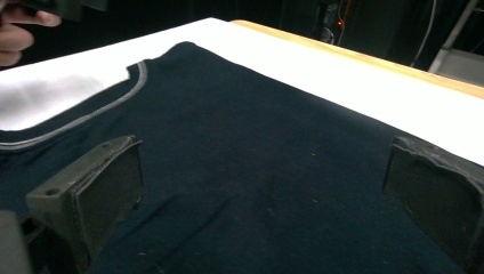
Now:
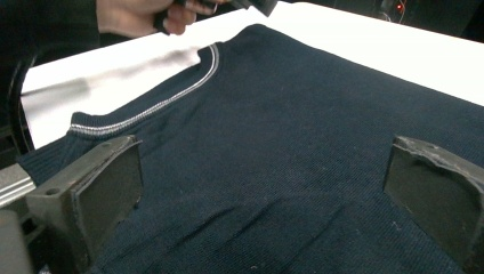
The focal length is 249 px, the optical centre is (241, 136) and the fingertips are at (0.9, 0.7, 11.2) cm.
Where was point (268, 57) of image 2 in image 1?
[194, 73]
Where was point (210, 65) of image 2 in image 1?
[137, 81]
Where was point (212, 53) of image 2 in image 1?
[140, 69]
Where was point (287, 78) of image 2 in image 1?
[208, 91]
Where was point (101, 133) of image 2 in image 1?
[16, 147]
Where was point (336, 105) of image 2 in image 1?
[245, 114]
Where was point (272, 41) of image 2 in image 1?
[199, 58]
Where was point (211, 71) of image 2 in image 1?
[138, 86]
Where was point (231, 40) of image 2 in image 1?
[159, 57]
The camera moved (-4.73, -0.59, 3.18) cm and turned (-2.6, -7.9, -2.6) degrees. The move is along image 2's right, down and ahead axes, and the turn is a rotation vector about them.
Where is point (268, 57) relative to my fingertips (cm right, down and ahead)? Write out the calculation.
Same point in image 1: (194, 73)
Lens distortion: small
Without the rotation = (194, 73) rotated by (2.6, 7.9, 2.6) degrees = (232, 61)
Parallax in x = 232 - 268 = -36 px
Pixels from centre = 232 - 241 = -9 px
Depth = (focal length * move right - pixels from centre * move ahead) / parallax = (249 * (-4.73) - (-9) * 3.18) / (-36) = (-1177.77 - (-28.62)) / (-36) = -1149.15 / (-36) = 31.9 cm
Right of the camera = (x - centre x) * depth / focal length = (268 - 241) * 31.9 / 249 = 3.5 cm
Down from the camera = (y - centre y) * depth / focal length = (57 - 136) * 31.9 / 249 = -10.1 cm
Offset = (right, down, depth) - fingertips = (3.5, -10.1, 31.9) - (0.9, 0.7, 11.2) = (2.6, -10.8, 20.7) cm
Between the fingers? no
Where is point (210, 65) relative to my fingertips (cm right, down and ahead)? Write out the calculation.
Same point in image 1: (137, 81)
Lens distortion: small
Without the rotation = (137, 81) rotated by (2.6, 7.9, 2.6) degrees = (177, 68)
Parallax in x = 177 - 210 = -33 px
Pixels from centre = 177 - 241 = -64 px
Depth = (focal length * move right - pixels from centre * move ahead) / parallax = (249 * (-4.73) - (-64) * 3.18) / (-33) = (-1177.77 - (-203.52)) / (-33) = -974.25 / (-33) = 29.5 cm
Right of the camera = (x - centre x) * depth / focal length = (210 - 241) * 29.5 / 249 = -3.7 cm
Down from the camera = (y - centre y) * depth / focal length = (65 - 136) * 29.5 / 249 = -8.4 cm
Offset = (right, down, depth) - fingertips = (-3.7, -8.4, 29.5) - (0.9, 0.7, 11.2) = (-4.6, -9.1, 18.3) cm
Between the fingers? no
